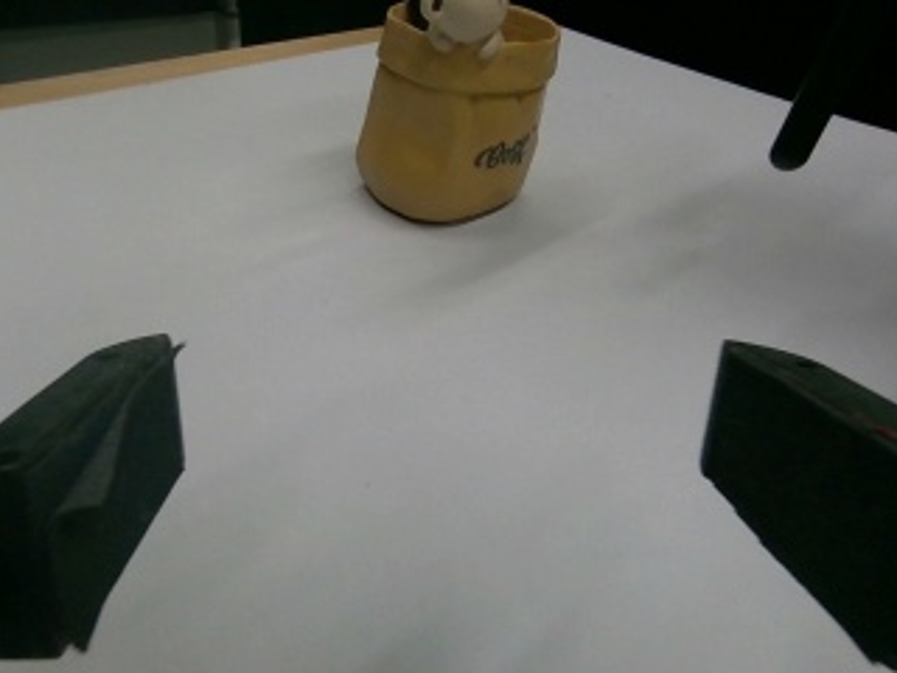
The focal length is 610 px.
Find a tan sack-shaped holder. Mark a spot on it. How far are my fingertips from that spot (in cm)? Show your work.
Where the fingertips would meet: pixel (434, 378), depth: about 11.4 cm
Tan sack-shaped holder: pixel (449, 133), depth: about 24.7 cm
Ahead = object depth - fingertip depth = 24.7 - 11.4 = 13.3 cm
Right of the fingertips: about 1.8 cm
Down from the fingertips: about -9.1 cm
Distance = sqrt(ahead^2 + right^2 + down^2) = sqrt(13.3^2 + 1.8^2 + (-9.1)^2) = 16.2 cm
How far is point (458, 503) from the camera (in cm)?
16.6
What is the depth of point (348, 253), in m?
0.25
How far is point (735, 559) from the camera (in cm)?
16.0
